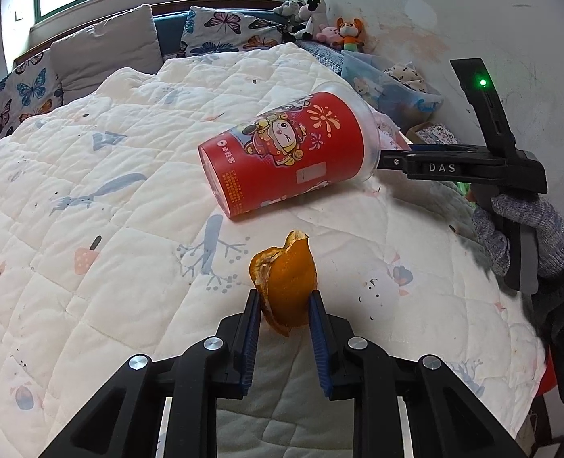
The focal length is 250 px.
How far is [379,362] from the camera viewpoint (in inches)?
2.52

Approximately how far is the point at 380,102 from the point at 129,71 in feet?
2.966

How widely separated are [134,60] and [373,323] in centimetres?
146.9

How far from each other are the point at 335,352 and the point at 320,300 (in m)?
0.037

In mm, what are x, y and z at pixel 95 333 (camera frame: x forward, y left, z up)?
(117, 121, -67)

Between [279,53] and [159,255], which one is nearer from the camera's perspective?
[159,255]

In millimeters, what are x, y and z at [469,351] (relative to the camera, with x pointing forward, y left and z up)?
(144, -156, -100)

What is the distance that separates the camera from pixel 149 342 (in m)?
0.123

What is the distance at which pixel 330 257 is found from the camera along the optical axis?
0.584ft

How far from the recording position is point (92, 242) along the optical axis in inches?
5.99

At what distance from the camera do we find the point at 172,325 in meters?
0.132

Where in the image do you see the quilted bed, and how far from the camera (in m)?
(81,187), 0.180 m

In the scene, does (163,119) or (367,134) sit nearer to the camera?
(367,134)

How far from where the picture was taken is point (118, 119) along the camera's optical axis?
0.812ft

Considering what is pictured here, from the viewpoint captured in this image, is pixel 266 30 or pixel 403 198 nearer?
pixel 403 198

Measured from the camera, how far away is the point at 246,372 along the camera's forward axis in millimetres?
70

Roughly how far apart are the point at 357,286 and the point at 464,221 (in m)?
0.182

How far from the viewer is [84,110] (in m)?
0.258
